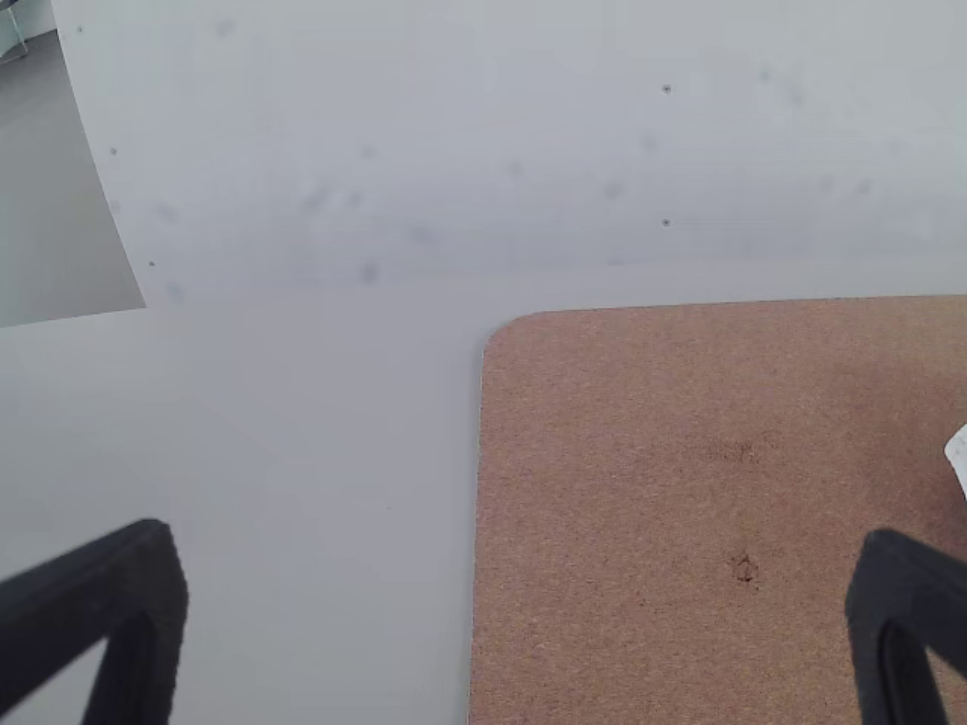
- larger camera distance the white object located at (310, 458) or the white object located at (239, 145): the white object located at (239, 145)
